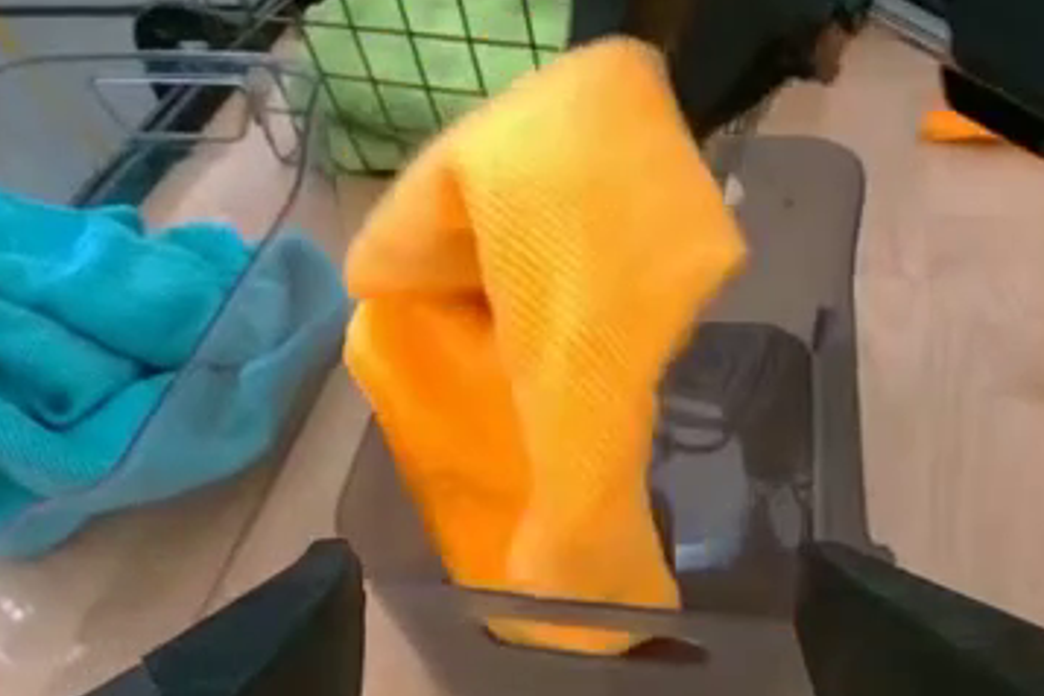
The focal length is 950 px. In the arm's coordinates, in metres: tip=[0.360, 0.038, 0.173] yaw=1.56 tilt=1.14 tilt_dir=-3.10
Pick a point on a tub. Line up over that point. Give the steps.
Tub: pixel (726, 533)
Where the gripper would land: below the image
Error right in the image ≈ 0.048 m
Error up in the image ≈ 0.143 m
Image right, in the arm's axes = (cos(yaw), sin(yaw)) = (cos(1.56), sin(1.56)) = (0.011, 1.000)
Image up, in the arm's axes = (-sin(yaw), cos(yaw)) = (-1.000, 0.011)
Move = error right × image right + error up × image up = 0.048 × (0.011, 1.000) + 0.143 × (-1.000, 0.011) = (-0.142, 0.050) m
New position = tip + move = (0.360, 0.038) + (-0.142, 0.050) = (0.218, 0.088) m
Length of the move = √((-0.142)² + 0.050²) = 0.151 m
Lined up before moving (within 0.02 m)? 0.151 ≥ 0.02, so no
